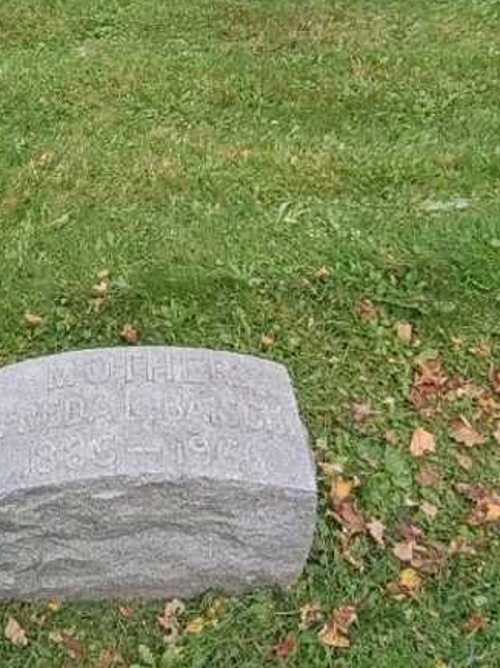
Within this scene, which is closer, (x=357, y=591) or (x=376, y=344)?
(x=357, y=591)

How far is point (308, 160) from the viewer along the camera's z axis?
3.92 metres

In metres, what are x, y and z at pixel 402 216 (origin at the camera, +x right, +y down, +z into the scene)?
(0.61, -0.49, 3.61)

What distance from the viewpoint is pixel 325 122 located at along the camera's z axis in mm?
4269

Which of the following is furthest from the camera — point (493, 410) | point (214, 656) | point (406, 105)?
point (406, 105)

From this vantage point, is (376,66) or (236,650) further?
(376,66)

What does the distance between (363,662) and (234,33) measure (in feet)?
12.4

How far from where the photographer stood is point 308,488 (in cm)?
224

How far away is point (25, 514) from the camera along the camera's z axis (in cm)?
217

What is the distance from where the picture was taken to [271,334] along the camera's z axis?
10.2ft

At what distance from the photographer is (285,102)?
14.4ft

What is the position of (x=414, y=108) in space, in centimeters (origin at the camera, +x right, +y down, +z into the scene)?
(83, -116, 443)

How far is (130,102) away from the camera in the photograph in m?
4.28

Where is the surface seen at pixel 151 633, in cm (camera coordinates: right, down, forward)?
(-27, 78, 237)

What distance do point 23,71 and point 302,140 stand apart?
5.14 feet

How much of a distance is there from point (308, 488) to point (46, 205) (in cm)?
189

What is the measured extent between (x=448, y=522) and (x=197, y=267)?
1.23 meters

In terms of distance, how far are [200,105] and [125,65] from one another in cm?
57

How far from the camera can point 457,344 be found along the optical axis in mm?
3212

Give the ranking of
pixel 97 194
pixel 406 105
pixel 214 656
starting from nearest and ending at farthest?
pixel 214 656
pixel 97 194
pixel 406 105

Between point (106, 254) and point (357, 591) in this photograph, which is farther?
point (106, 254)

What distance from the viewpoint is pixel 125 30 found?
16.3ft

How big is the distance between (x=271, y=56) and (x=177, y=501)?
10.8 feet
